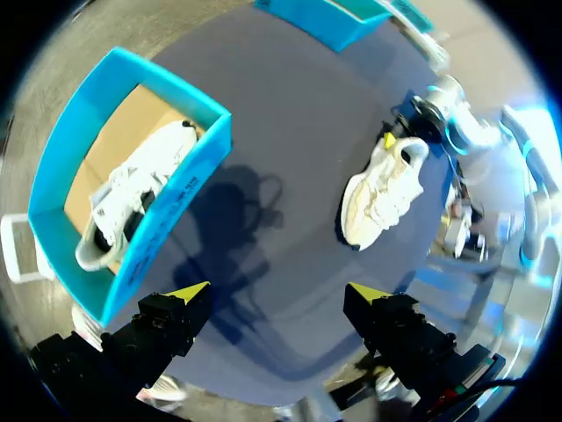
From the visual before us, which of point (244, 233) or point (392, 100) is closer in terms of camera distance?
point (244, 233)

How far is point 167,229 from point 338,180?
0.339m

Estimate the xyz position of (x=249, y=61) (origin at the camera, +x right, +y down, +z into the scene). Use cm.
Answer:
(-6.6, -33.9, 30.0)

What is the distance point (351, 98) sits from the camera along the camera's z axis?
1.198ft

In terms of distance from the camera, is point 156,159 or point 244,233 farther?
point 244,233

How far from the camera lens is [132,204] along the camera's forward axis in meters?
0.200

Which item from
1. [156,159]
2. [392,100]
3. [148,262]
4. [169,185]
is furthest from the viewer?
[392,100]

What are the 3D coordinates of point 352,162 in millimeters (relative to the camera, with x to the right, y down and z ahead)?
(161, -117, 376)

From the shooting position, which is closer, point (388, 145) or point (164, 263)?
point (164, 263)

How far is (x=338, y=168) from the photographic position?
0.368 metres

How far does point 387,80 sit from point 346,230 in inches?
19.88

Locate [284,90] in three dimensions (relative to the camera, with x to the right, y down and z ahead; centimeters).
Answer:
(1.1, -26.2, 32.6)

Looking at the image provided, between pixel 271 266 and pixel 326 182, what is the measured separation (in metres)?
0.200

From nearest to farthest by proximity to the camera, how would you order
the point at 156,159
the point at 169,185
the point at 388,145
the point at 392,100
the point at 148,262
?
1. the point at 169,185
2. the point at 156,159
3. the point at 148,262
4. the point at 388,145
5. the point at 392,100

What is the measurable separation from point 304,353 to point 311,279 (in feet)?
0.785

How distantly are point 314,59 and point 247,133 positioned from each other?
0.911 ft

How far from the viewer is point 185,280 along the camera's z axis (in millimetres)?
313

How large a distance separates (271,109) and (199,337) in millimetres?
513

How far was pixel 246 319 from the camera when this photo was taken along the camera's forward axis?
1.147 feet

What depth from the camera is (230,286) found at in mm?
335

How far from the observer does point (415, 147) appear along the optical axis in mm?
313

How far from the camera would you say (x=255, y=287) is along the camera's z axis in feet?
1.143

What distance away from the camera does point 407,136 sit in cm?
33.8
